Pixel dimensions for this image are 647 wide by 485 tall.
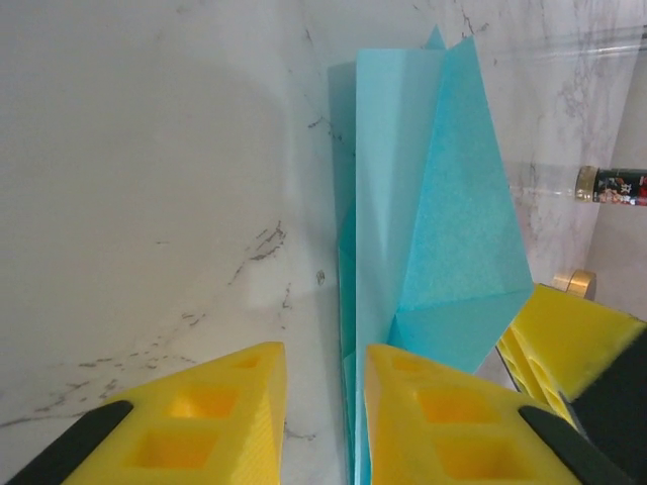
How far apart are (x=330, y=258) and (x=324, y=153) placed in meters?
0.034

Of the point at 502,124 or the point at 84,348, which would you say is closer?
the point at 84,348

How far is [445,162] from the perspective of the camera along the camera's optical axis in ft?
0.525

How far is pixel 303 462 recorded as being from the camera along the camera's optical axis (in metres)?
0.141

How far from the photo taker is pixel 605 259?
62.2cm

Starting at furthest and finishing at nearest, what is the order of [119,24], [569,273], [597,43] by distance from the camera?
[569,273]
[597,43]
[119,24]

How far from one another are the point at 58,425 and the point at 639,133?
801mm

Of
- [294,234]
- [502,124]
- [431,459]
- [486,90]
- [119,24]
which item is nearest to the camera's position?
[431,459]

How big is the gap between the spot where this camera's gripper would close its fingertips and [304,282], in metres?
0.033

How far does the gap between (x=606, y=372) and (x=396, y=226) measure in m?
0.082

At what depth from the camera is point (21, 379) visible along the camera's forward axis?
0.071 m

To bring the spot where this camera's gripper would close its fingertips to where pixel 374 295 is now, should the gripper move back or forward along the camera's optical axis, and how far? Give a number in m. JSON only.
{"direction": "forward", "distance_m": 0.052}

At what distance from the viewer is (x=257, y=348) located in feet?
0.281

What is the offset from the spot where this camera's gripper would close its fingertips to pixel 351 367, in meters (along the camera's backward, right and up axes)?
(-0.051, 0.010, -0.017)

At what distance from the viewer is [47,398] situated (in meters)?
0.074

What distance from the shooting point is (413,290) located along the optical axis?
0.536 feet

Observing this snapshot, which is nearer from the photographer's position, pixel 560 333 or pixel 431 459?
pixel 431 459

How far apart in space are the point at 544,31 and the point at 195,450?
30.0cm

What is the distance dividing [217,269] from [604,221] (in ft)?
2.343

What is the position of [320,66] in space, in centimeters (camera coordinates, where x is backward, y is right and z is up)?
(-11.1, 0.0, 4.9)

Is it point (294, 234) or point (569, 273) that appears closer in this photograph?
point (294, 234)

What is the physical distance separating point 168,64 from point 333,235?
0.229 feet

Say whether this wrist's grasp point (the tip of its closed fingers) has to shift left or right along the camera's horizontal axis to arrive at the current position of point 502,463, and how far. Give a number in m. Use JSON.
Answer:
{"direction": "right", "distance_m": 0.026}

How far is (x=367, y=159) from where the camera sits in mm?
130

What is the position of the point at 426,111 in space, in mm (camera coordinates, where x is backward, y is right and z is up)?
(-153, 40, 50)

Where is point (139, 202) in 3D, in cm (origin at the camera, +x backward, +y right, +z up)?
(-8.0, -3.7, 0.8)

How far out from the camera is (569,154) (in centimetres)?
37.5
